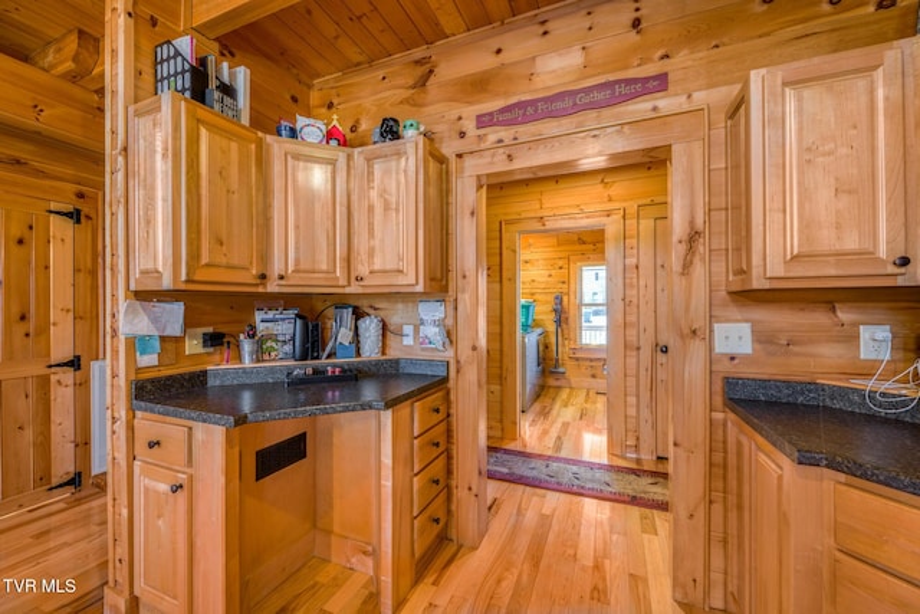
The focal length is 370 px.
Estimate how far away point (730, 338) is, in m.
1.613
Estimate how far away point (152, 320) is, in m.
1.641
